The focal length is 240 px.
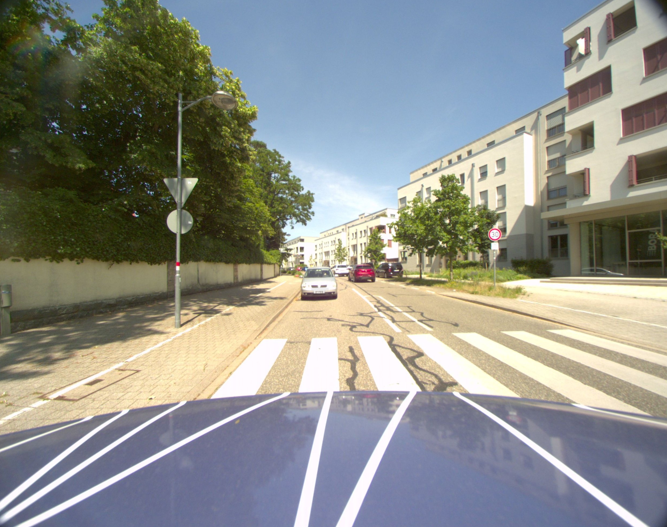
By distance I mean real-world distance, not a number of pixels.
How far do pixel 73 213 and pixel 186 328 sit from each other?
4.29 meters

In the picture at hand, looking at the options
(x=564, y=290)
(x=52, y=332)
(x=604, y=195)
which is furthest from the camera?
(x=604, y=195)

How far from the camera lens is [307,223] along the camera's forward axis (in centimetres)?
3550

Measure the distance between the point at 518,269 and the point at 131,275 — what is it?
1025 inches

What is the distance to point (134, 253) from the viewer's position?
8092 millimetres

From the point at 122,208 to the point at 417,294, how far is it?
40.3 ft

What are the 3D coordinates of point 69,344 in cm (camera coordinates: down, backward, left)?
(170, -504, 554)

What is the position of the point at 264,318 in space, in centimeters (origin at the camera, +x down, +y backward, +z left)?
(166, -740, 210)

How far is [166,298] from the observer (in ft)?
31.7

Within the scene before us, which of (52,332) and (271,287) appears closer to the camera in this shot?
(52,332)

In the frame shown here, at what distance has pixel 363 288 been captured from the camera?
16244 mm

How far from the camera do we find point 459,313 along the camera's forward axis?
25.6 ft

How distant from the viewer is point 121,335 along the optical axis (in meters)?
5.64

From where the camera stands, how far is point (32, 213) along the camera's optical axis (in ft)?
18.4

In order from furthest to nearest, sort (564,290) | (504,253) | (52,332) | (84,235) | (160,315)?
1. (504,253)
2. (564,290)
3. (160,315)
4. (84,235)
5. (52,332)

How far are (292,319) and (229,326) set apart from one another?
1840 millimetres

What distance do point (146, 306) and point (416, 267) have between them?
33.8 meters

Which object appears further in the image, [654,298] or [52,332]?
[654,298]

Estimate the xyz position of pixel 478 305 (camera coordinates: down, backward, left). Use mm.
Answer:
(1482, -8760, -5150)

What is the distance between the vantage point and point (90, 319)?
6.91 metres

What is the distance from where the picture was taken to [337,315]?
7.98 meters

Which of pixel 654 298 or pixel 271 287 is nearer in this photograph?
pixel 654 298

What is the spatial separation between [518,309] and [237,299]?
10589 mm
